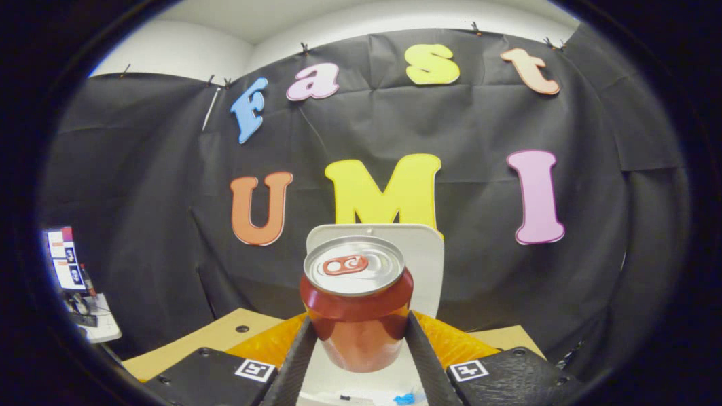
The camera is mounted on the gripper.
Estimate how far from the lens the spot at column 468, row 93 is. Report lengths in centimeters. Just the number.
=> 55.0
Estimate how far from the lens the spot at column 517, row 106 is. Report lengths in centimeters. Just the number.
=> 48.0
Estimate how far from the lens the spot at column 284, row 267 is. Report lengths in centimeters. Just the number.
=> 70.2
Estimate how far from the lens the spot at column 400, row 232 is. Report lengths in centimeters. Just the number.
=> 26.3
